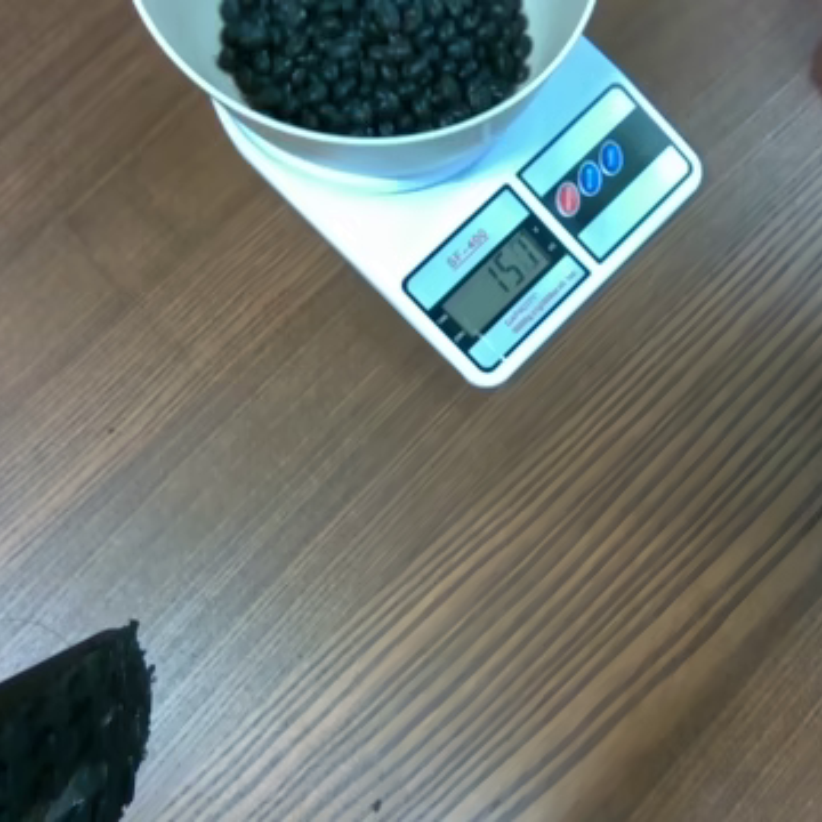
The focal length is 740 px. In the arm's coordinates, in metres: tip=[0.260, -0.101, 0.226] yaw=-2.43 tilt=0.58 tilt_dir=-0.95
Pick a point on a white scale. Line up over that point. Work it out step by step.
White scale: pixel (489, 250)
Spot straight below the gripper: (473, 551)
Gap right in the picture ≈ 0.004 m
Gap up in the picture ≈ 0.133 m
Picture right, in the arm's axes = (cos(yaw), sin(yaw)) = (cos(-2.43), sin(-2.43)) = (-0.757, -0.653)
Picture up, in the arm's axes = (-sin(yaw), cos(yaw)) = (0.653, -0.757)
Move = gap right × picture right + gap up × picture up = 0.004 × (-0.757, -0.653) + 0.133 × (0.653, -0.757) = (0.084, -0.103) m
Target = tip + move = (0.260, -0.101) + (0.084, -0.103) = (0.344, -0.204) m
Distance to move = √(0.084² + (-0.103)²) = 0.133 m
Lined up already (within 0.02 m)? 0.133 ≥ 0.02, so no
